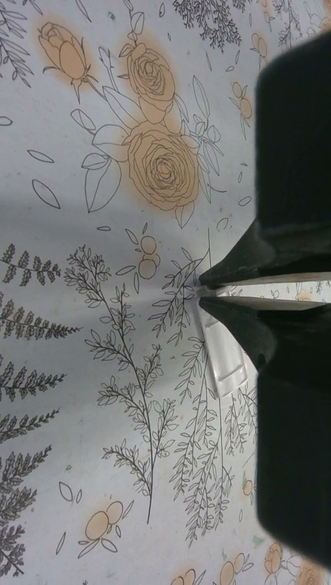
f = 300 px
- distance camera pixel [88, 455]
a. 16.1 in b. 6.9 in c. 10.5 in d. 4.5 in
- d
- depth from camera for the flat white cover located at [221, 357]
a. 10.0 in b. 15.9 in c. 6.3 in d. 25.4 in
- c
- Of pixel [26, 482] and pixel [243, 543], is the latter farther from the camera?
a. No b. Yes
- b
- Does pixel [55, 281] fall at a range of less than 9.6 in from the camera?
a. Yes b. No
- a
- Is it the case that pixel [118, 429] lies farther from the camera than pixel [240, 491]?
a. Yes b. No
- b
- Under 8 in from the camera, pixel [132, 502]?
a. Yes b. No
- a
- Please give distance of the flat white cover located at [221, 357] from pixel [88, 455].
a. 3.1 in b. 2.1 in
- a
